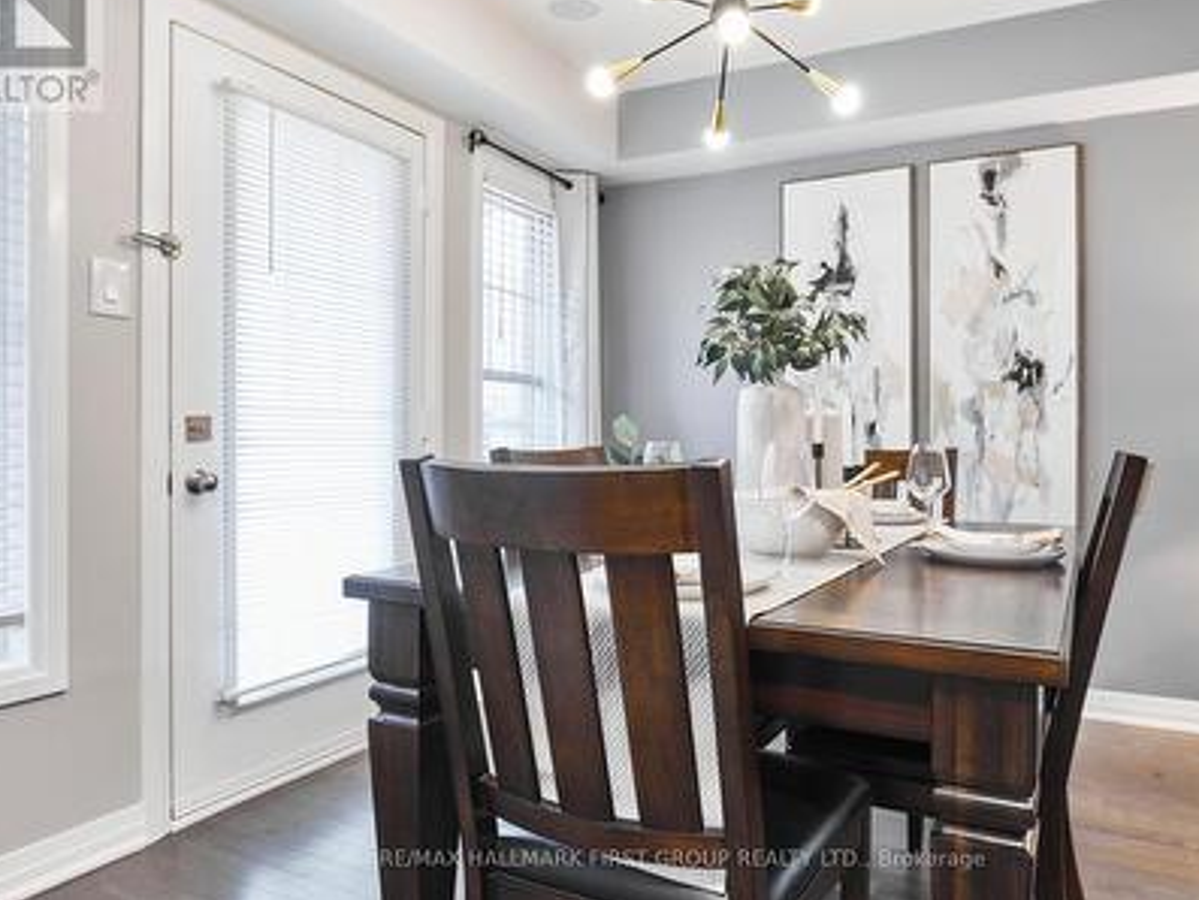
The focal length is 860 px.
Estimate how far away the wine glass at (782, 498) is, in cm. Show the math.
Endpoints: (785, 446), (784, 557)
Physical size ≈ 20.6 cm
Apparent size = √((785 - 784)² + (557 - 446)²) = 111 px
Depth = focal length · physical size / apparent size = 860 · 20.6 / 111 = 159.6 cm
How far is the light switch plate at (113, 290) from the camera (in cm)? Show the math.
Endpoints: (110, 257), (110, 317)
Physical size ≈ 15.3 cm
Apparent size = 317 - 257 = 60 px
Depth = focal length · physical size / apparent size = 860 · 15.3 / 60 = 219.3 cm
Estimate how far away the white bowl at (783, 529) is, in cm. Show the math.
Endpoints: (737, 526), (842, 526)
Physical size ≈ 20.2 cm
Apparent size = 842 - 737 = 105 px
Depth = focal length · physical size / apparent size = 860 · 20.2 / 105 = 165.4 cm
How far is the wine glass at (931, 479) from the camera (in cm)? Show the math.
Endpoints: (942, 447), (930, 524)
Physical size ≈ 17.0 cm
Apparent size = √((942 - 930)² + (524 - 447)²) = 78 px
Depth = focal length · physical size / apparent size = 860 · 17.0 / 78 = 187.4 cm
